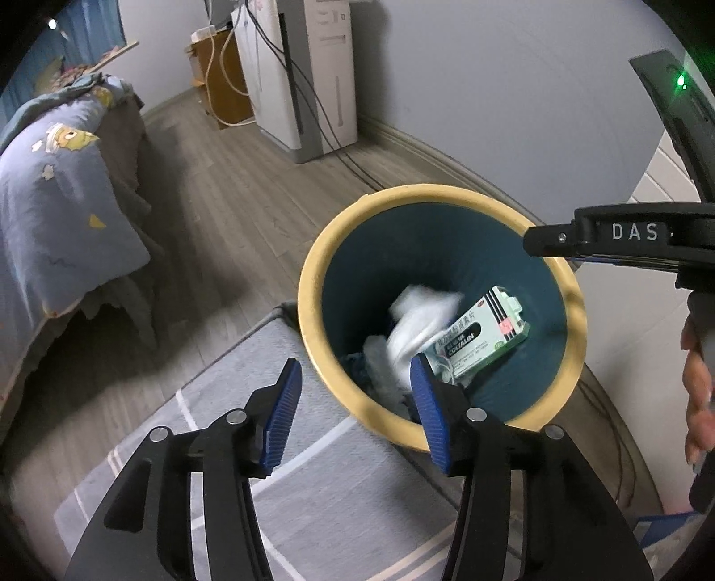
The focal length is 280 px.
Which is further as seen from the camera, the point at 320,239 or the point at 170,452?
the point at 320,239

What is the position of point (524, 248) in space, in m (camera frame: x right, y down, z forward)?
(0.106, -0.029, 0.150)

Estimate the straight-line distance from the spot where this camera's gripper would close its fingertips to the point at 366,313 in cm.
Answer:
22.1

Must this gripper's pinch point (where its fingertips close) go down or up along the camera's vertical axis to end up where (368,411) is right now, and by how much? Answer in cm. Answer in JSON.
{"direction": "down", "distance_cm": 3.8}

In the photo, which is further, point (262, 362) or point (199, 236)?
point (199, 236)

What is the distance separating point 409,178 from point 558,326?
0.618 m

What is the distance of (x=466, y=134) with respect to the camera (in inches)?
21.66

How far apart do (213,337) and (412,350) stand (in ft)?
1.269

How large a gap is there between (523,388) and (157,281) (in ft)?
2.501

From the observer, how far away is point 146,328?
45.1cm

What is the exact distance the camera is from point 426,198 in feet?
0.906

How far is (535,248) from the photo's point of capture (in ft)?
0.464

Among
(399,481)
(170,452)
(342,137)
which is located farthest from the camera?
(342,137)

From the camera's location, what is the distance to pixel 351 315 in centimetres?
31.2

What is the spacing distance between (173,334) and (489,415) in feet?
1.975

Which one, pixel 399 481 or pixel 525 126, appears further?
pixel 525 126

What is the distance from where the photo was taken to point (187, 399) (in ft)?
0.650

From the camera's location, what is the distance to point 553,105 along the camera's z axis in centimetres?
32.1

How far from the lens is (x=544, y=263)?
0.237m

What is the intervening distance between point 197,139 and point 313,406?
1.410m

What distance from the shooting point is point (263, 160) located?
0.814 meters

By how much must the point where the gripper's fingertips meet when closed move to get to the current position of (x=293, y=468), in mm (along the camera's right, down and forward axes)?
(-48, 95, 42)

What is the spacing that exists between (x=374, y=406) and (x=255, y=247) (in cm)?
53.2

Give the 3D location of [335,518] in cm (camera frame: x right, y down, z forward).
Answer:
(-1.7, 16.3, 15.1)

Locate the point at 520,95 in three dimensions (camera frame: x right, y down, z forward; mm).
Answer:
(322, -397, 365)

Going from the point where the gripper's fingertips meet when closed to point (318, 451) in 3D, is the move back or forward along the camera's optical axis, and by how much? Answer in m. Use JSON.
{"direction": "forward", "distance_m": 0.048}

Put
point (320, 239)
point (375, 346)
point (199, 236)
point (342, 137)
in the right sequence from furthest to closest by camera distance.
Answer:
point (342, 137)
point (199, 236)
point (375, 346)
point (320, 239)
